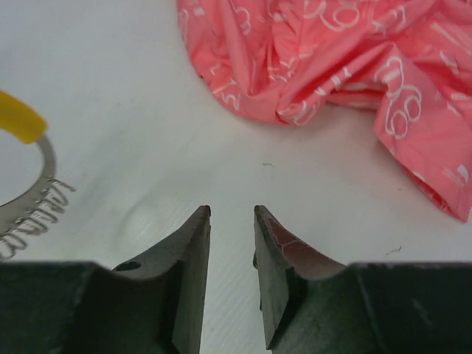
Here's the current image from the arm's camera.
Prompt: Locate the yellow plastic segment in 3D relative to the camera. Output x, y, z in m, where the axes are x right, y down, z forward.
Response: [-0.092, -0.024, 0.122]

